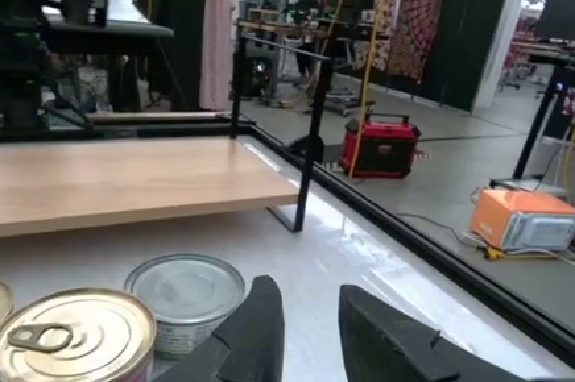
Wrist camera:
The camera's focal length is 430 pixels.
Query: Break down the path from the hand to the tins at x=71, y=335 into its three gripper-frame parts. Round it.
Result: left 12 centimeters, then down 8 centimeters, then forward 10 centimeters
